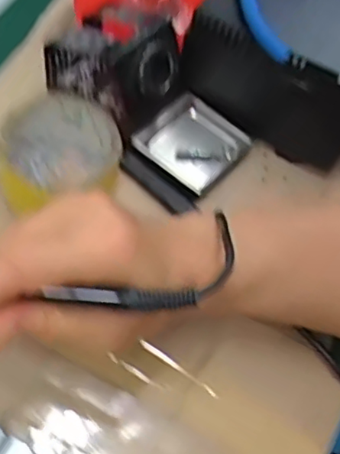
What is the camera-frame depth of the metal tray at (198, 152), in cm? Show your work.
Edge pixels: (157, 116), (230, 172)
Physical size across the line of sight: about 7.2 cm
Size in the image = sqrt((230 - 157)^2 + (172 - 116)^2) = 92 px
Focal length: about 600 px
Depth = focal length * physical size / size in the image = 600 * 7.2 / 92 = 47.0 cm
